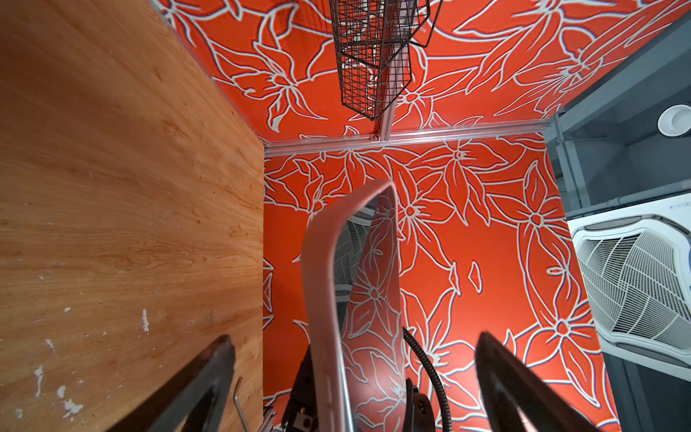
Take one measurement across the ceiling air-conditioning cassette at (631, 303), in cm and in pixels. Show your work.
Actual size ≈ 89.6 cm
Edges: (631, 216), (631, 361)
Size in pixels = 361 - 216 = 145 px
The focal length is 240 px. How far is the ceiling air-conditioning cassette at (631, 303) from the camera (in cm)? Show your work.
Distance from the camera = focal length × actual size / size in pixels = 240 × 89.6 / 145 = 148.3 cm
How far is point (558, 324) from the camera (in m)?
0.691
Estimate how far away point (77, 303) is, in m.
0.236
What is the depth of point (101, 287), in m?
0.258
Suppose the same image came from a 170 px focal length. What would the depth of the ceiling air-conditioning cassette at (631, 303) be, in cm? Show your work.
Distance from the camera = focal length × actual size / size in pixels = 170 × 89.6 / 145 = 105.0 cm
